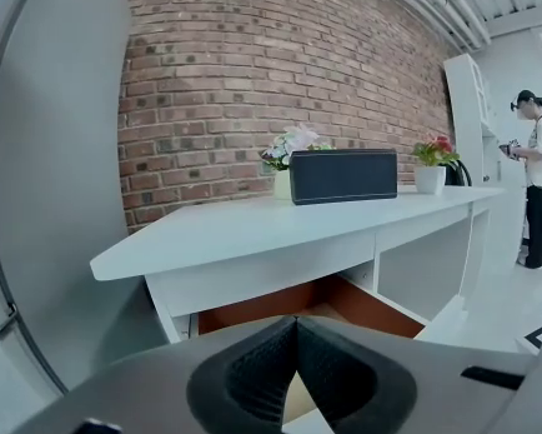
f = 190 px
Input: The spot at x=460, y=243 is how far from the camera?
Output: I'd estimate 51.1 centimetres.
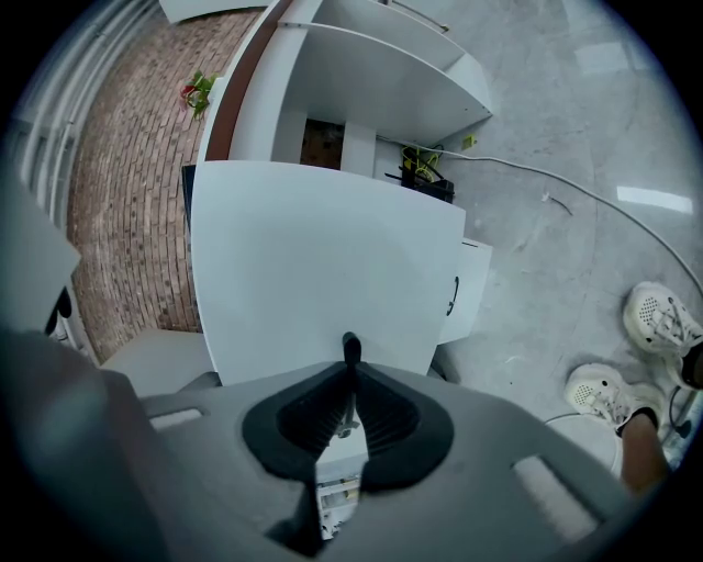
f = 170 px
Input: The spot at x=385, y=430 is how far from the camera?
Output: I'd estimate 6.9 centimetres.
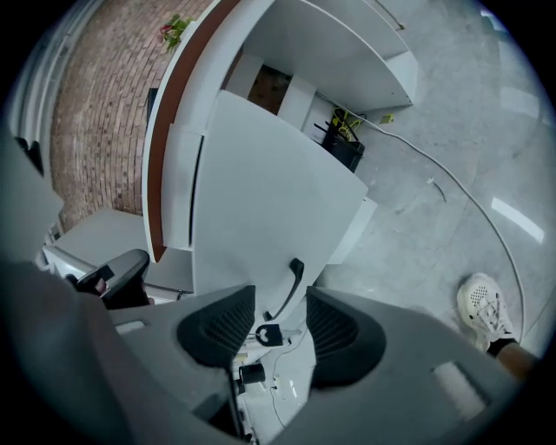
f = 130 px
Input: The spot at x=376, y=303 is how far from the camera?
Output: I'd estimate 6.4 centimetres.
